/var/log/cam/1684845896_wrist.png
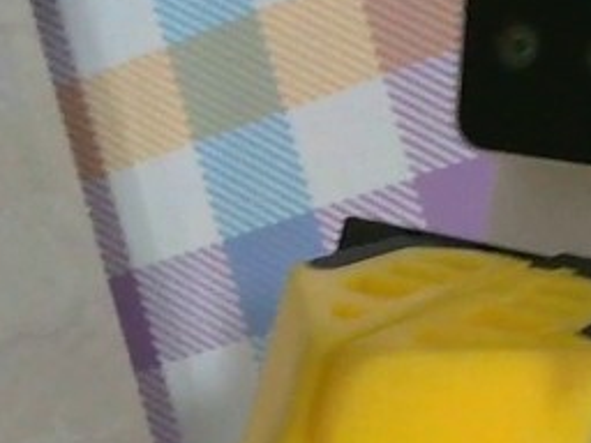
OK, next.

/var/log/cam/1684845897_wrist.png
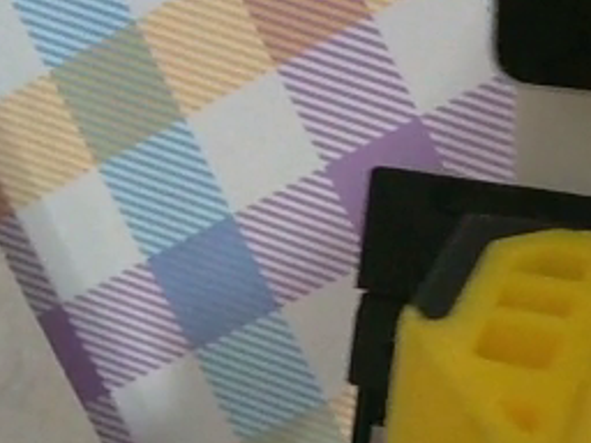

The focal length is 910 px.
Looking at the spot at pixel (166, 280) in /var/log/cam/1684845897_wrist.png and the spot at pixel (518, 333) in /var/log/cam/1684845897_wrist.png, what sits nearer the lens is the spot at pixel (518, 333) in /var/log/cam/1684845897_wrist.png.
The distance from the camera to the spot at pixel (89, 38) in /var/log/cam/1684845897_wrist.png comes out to eighty-one centimetres.
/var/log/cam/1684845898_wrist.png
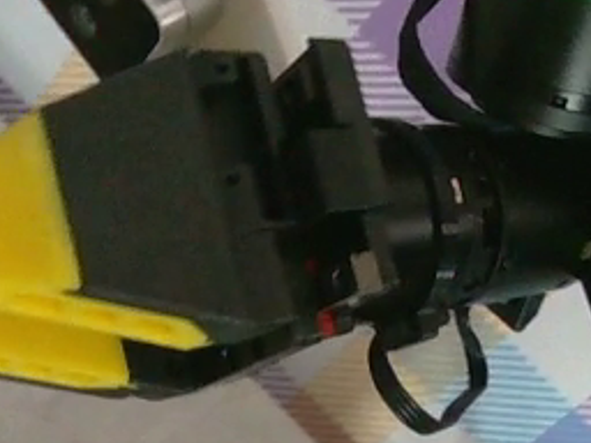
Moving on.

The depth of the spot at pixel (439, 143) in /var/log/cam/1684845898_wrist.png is twenty-six centimetres.
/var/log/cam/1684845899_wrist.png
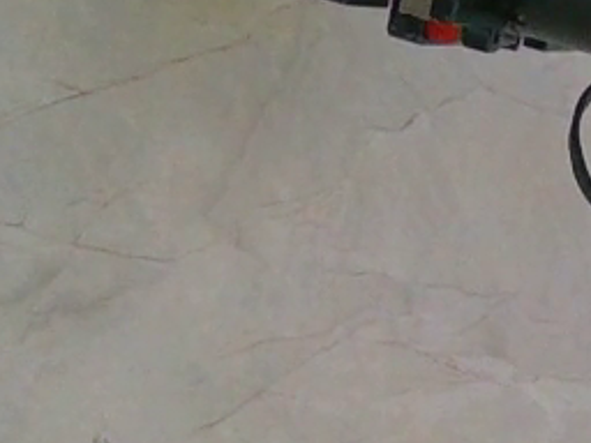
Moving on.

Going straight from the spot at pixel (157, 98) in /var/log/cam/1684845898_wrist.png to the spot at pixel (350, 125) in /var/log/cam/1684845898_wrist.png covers four centimetres.
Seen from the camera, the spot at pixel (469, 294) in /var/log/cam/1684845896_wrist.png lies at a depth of thirteen centimetres.
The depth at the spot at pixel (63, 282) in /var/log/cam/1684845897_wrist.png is eighty-two centimetres.
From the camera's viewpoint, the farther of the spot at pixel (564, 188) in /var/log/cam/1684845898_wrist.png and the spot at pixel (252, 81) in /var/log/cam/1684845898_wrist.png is the spot at pixel (564, 188) in /var/log/cam/1684845898_wrist.png.
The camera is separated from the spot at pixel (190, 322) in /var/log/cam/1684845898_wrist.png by nineteen centimetres.
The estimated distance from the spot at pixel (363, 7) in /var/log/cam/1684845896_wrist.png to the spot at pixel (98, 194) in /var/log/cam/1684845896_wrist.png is twenty-nine centimetres.
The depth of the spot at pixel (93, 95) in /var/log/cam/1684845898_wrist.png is nineteen centimetres.
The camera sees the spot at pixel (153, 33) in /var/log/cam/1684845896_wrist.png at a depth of eighty-four centimetres.
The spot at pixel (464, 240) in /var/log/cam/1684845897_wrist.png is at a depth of thirteen centimetres.
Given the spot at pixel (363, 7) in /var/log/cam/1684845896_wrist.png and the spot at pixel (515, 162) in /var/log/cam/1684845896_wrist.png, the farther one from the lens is the spot at pixel (363, 7) in /var/log/cam/1684845896_wrist.png.
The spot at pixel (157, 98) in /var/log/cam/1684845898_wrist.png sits nineteen centimetres from the camera.
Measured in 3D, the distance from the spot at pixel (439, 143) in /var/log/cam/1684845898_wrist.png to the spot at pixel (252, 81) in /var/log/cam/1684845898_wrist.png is seven centimetres.
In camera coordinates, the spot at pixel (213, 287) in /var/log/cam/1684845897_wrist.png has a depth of seventy-nine centimetres.
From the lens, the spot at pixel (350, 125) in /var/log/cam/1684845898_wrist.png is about twenty-one centimetres away.
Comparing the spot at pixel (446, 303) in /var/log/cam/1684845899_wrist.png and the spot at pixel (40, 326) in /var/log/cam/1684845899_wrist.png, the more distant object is the spot at pixel (446, 303) in /var/log/cam/1684845899_wrist.png.
